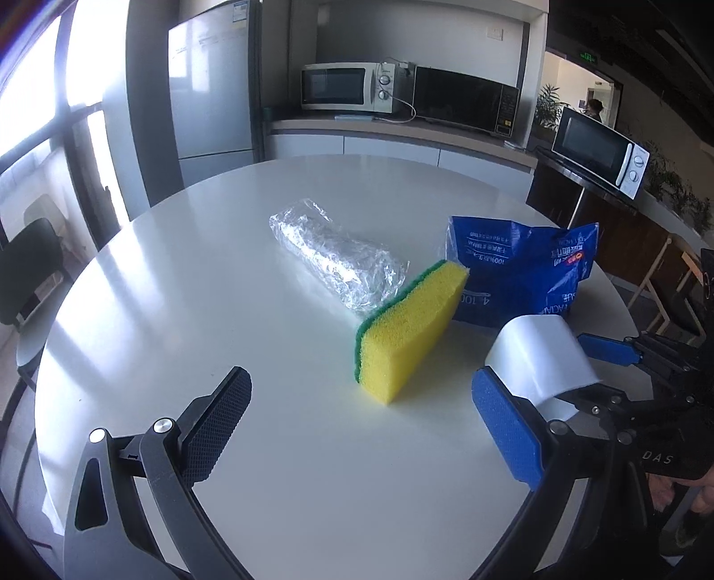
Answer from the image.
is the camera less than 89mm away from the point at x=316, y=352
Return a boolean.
false

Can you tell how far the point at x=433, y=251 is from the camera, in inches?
11.3in

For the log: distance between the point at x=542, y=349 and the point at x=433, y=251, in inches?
7.2in

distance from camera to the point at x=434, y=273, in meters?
0.169m

